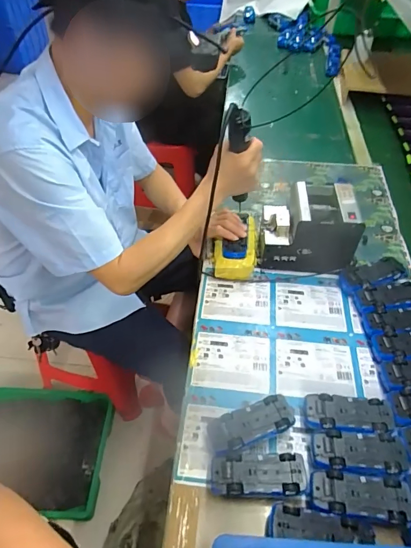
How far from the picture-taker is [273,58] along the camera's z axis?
163.2 cm

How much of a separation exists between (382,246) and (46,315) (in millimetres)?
778

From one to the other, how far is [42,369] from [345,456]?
94.4 centimetres

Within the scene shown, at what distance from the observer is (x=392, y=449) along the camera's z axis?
54.5 cm

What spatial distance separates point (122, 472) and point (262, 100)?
4.319 feet

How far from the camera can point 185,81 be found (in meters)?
1.325

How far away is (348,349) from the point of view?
69.2 cm

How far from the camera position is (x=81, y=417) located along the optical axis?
4.266ft

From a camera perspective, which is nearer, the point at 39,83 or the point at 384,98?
the point at 39,83

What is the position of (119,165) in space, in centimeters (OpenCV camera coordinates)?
(-20.2, -25.3, 90.3)

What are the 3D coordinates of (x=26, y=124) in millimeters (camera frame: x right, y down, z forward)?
(-281, -234, 603)

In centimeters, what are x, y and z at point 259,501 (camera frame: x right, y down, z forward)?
(7.6, 32.0, 54.2)

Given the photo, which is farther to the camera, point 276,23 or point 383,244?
point 276,23

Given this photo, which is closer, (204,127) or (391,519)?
(391,519)

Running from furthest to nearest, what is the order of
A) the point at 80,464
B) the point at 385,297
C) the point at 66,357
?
1. the point at 66,357
2. the point at 80,464
3. the point at 385,297

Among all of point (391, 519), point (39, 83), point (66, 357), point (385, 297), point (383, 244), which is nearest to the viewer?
point (391, 519)

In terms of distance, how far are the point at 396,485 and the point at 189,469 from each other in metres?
0.283

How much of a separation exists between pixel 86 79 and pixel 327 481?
76.3 centimetres

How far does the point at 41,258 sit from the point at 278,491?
0.568 metres

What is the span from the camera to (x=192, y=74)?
1284 millimetres

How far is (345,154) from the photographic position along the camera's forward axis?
1.160 metres

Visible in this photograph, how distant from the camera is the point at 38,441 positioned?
4.119 feet

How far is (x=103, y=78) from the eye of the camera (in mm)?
698
